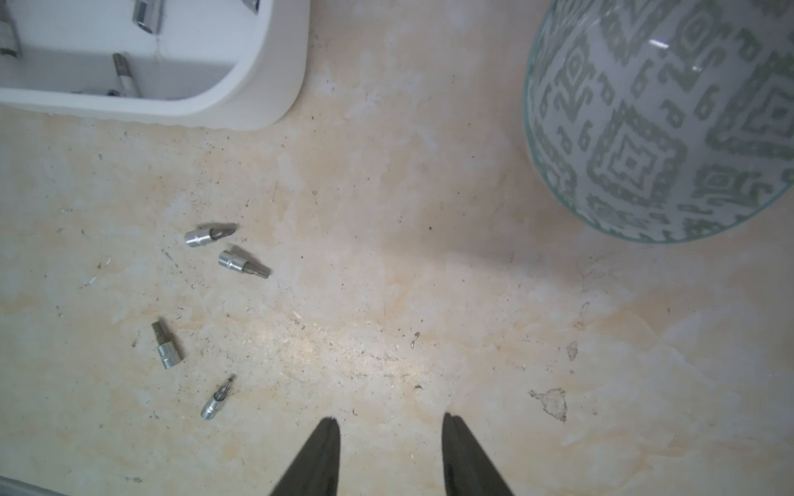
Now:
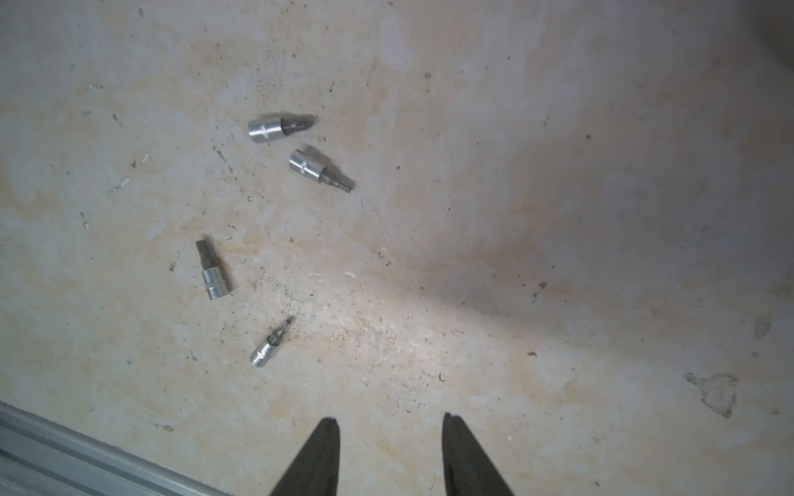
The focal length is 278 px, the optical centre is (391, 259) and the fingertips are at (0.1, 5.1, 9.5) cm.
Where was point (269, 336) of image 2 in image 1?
[215, 393]
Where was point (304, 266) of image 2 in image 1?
[240, 334]
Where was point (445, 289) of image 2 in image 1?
[347, 343]
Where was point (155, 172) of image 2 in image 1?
[116, 271]
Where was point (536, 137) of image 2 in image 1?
[395, 231]
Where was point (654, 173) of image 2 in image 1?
[479, 250]
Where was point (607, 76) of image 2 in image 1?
[436, 187]
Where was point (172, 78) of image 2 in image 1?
[127, 202]
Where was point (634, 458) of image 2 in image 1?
[506, 460]
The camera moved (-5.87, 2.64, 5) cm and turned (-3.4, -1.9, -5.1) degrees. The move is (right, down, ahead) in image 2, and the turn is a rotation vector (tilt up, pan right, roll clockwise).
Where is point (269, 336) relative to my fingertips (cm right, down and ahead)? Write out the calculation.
Match in image 1: (215, 393)
Lens distortion: small
With the camera's turn undone = (215, 393) rotated by (3.4, 1.9, 5.1) degrees = (222, 356)
Shift in x = 222 - 269 = -47 px
Pixels from centre = 222 - 391 = -169 px
Depth = (focal length × move right - pixels from centre × move ahead) / shift = (278 × (-5.87) - (-169) × 5) / (-47) = (-1631.86 - (-845)) / (-47) = -786.86 / (-47) = 16.7 cm
Right of the camera ≈ -7.4 cm
Down from the camera ≈ 4.3 cm
Offset = (right, down, depth) - fingertips = (-7.4, 4.3, 16.7) - (0.1, 5.1, 9.5) = (-7.5, -0.8, 7.2) cm
Between the fingers? no
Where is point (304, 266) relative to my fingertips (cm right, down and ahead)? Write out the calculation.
Match in image 1: (240, 334)
Lens distortion: small
With the camera's turn undone = (240, 334) rotated by (3.4, 1.9, 5.1) degrees = (248, 303)
Shift in x = 248 - 304 = -56 px
Pixels from centre = 248 - 391 = -143 px
Depth = (focal length × move right - pixels from centre × move ahead) / shift = (278 × (-5.87) - (-143) × 5) / (-56) = (-1631.86 - (-715)) / (-56) = -916.86 / (-56) = 16.4 cm
Right of the camera = (x - centre x) × depth / focal length = (304 - 391) × 16.4 / 278 = -5.1 cm
Down from the camera = (y - centre y) × depth / focal length = (266 - 259) × 16.4 / 278 = 0.4 cm
Offset = (right, down, depth) - fingertips = (-5.1, 0.4, 16.4) - (0.1, 5.1, 9.5) = (-5.2, -4.7, 6.9) cm
Between the fingers? no
